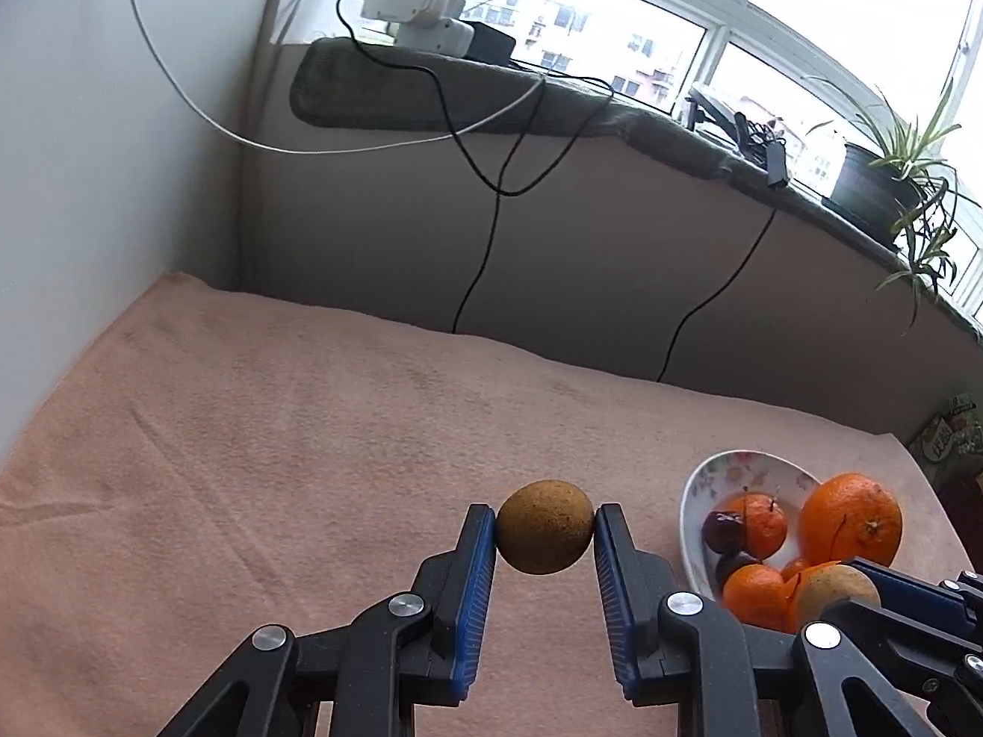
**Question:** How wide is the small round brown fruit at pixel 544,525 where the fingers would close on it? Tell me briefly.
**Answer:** 2.5 cm, roughly.

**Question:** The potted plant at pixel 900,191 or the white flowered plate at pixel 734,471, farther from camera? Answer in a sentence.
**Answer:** I'd go with the potted plant.

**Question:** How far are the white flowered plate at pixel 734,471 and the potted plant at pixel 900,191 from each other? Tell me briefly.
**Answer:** Around 47.5 cm.

